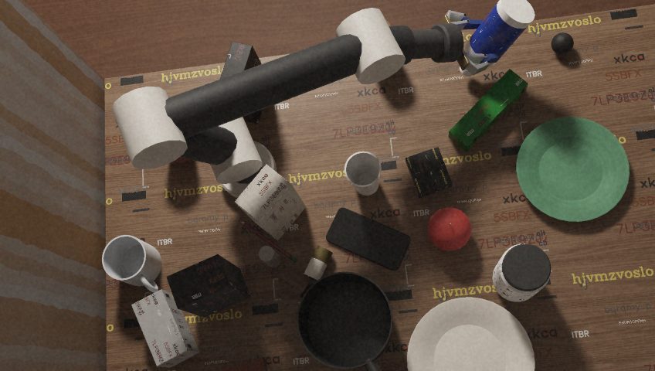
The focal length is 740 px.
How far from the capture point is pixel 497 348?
1.346 meters

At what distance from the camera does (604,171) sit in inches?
55.30

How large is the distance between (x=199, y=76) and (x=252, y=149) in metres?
0.325

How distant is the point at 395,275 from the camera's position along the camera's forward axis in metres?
1.406

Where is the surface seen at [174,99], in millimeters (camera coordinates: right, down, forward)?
(-237, -133, 1140)

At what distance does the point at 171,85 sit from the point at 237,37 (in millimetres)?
963

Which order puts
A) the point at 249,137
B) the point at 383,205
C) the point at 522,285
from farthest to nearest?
the point at 383,205 → the point at 249,137 → the point at 522,285

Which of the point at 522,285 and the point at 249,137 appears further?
the point at 249,137

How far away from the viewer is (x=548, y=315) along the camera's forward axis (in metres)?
1.354

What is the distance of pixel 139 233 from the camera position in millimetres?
1490

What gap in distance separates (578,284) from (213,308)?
67.9cm

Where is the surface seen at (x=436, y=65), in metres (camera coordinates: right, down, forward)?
(0.223, -0.245, 1.507)

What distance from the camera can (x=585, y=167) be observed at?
1.412 metres

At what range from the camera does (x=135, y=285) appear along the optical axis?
1455mm

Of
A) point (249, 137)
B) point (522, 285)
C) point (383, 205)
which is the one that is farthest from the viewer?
point (383, 205)

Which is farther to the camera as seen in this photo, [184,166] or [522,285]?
[184,166]

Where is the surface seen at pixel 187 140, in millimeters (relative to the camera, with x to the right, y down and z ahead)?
(-224, -72, 1181)

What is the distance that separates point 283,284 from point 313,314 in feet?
0.279

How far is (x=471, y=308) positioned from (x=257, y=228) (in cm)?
44.0

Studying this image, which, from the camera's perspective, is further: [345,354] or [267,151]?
[267,151]

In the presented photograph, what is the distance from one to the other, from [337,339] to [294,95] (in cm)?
47.4

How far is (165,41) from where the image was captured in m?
2.516

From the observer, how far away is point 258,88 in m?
1.170
